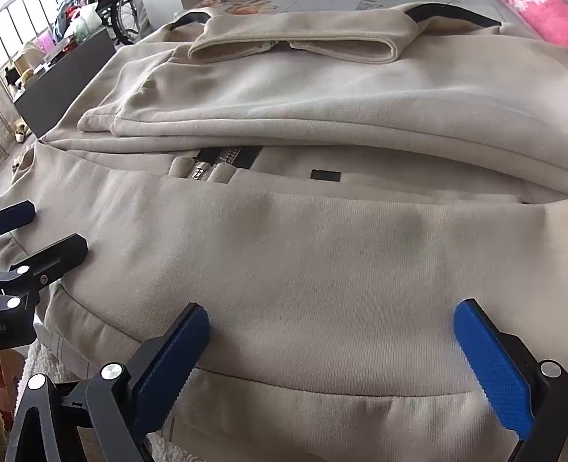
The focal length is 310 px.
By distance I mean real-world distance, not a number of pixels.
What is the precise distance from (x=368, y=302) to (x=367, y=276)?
0.035 ft

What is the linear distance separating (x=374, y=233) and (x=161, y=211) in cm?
10.6

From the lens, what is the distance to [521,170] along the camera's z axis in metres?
0.113

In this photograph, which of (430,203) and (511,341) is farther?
(430,203)

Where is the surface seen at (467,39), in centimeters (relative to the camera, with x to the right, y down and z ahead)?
(15.2, -16.9, 19.2)

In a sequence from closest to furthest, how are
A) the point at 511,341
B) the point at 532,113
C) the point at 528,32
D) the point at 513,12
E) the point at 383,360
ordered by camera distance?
the point at 511,341, the point at 383,360, the point at 532,113, the point at 528,32, the point at 513,12

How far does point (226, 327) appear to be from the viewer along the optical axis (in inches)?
4.46

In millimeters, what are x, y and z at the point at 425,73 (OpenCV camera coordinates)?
(93, -109, 173)

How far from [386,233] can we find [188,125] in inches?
5.34

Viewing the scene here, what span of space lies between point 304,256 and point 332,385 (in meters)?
0.054

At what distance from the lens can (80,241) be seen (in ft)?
0.484

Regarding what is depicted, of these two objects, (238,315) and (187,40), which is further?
(187,40)

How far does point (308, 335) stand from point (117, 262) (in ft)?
0.332

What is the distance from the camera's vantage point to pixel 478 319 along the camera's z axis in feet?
0.273

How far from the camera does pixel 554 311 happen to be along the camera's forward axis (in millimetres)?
86

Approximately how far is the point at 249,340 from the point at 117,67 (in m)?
0.358

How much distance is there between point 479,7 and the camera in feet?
0.936

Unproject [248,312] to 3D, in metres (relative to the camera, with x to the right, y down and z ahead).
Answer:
(-0.014, 0.032, 0.116)

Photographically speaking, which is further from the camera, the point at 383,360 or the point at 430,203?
the point at 430,203

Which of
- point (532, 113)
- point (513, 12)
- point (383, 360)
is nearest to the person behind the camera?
point (383, 360)

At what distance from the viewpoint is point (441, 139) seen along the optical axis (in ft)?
0.412

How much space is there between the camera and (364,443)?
82mm

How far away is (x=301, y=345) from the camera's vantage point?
10.6 centimetres
